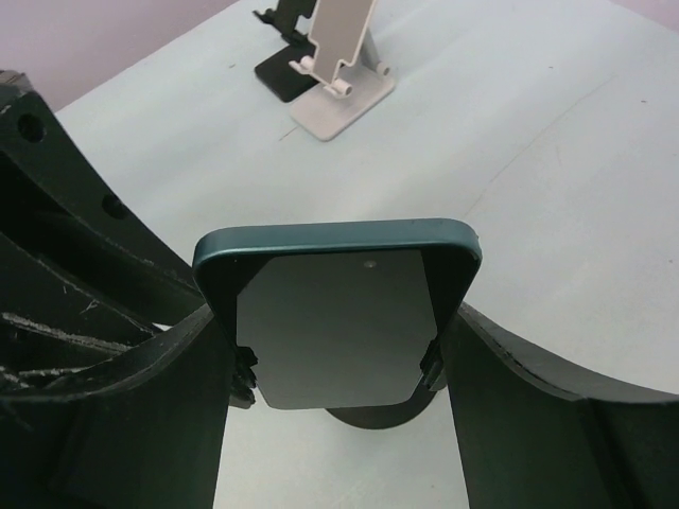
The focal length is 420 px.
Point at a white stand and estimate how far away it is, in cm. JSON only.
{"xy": [347, 60], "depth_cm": 38.6}
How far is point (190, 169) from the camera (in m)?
0.448
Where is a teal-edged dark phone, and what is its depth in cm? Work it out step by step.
Pixel: (341, 306)
Edge pixels: (219, 320), (455, 310)
Size in pixels = sqrt((455 - 219)^2 + (320 - 310)^2) = 236 px
Physical size: about 6.8 cm
Distance = focal length * physical size / size in pixels = 420 * 6.8 / 236 = 12.1 cm
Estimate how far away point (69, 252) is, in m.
0.130
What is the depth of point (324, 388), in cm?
17.3
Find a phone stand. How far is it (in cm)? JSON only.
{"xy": [274, 73], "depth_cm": 48.2}
